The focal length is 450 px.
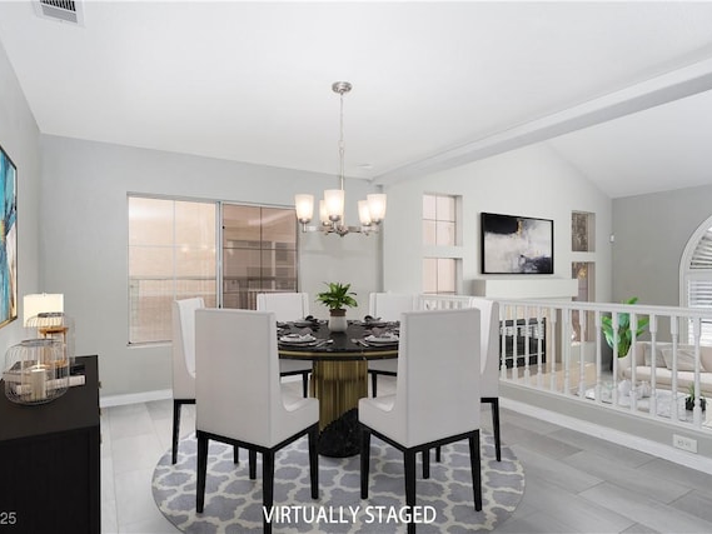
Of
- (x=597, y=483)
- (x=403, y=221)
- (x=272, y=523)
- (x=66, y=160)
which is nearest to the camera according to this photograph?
(x=272, y=523)

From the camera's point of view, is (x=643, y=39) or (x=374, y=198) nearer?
(x=643, y=39)

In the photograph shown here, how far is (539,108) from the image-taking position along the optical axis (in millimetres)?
3337

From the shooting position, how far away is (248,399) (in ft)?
6.93

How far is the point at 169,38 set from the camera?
2.33 metres

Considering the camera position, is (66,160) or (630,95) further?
(66,160)

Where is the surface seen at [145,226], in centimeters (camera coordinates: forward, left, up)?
(437, 208, 39)

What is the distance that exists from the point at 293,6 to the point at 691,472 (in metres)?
3.42

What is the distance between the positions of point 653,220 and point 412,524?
7.29 m

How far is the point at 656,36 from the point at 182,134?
11.3ft

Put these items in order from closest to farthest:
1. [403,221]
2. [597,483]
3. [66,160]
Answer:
[597,483], [66,160], [403,221]

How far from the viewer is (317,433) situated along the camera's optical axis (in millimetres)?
2394

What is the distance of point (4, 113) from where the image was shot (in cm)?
239

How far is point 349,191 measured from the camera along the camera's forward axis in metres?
5.46

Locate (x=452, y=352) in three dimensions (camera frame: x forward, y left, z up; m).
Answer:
(2.18, -0.47, -0.41)

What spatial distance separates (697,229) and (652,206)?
78 centimetres

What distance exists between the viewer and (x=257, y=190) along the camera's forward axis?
4873mm

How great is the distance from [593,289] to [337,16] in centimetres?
722

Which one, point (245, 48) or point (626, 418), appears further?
point (626, 418)

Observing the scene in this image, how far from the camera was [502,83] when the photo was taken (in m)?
2.92

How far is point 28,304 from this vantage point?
2.58 metres

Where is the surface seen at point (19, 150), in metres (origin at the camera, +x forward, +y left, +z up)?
(2.82, 2.15, 0.74)

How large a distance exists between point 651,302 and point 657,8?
6314 mm
